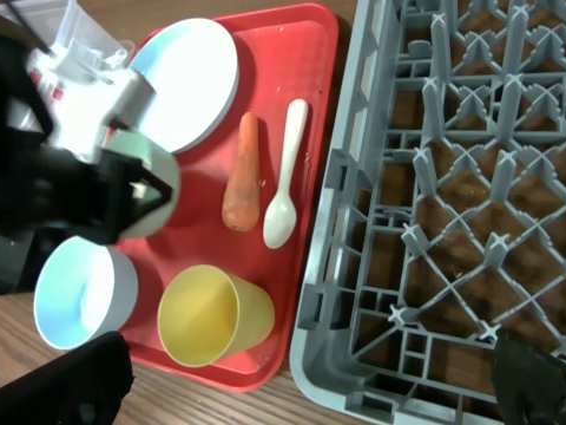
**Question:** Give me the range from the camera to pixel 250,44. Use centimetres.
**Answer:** 45.9 centimetres

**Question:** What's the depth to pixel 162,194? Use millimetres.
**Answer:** 362 millimetres

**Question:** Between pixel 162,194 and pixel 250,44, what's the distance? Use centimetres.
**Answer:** 22.0 centimetres

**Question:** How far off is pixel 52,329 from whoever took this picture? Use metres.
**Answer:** 0.420 metres

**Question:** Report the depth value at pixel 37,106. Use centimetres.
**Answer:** 22.5 centimetres

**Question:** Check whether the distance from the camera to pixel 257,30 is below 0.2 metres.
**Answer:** no

